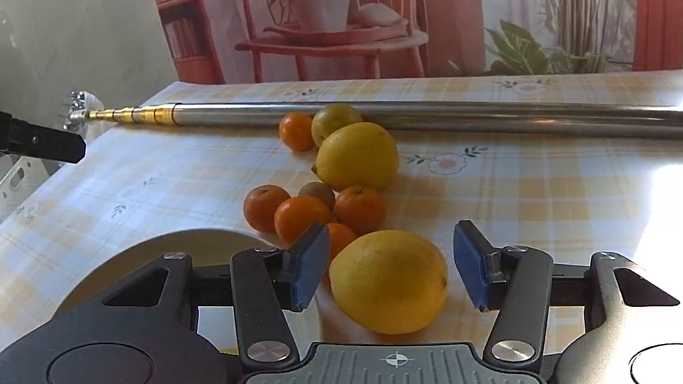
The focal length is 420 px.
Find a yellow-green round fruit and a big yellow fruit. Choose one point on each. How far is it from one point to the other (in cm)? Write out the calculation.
Yellow-green round fruit: at (341, 111), depth ~ 36.3 cm
Big yellow fruit: at (390, 277), depth ~ 18.6 cm
Gap in the image plane ~ 9.6 cm
Depth gap = 36.3 - 18.6 = 17.7 cm
Distance = sqrt(gap in the image plane**2 + depth gap**2) = sqrt(9.6**2 + 17.7**2) = 20.1 cm
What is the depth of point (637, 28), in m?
0.617
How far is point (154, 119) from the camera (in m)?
0.495
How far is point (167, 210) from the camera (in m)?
0.336
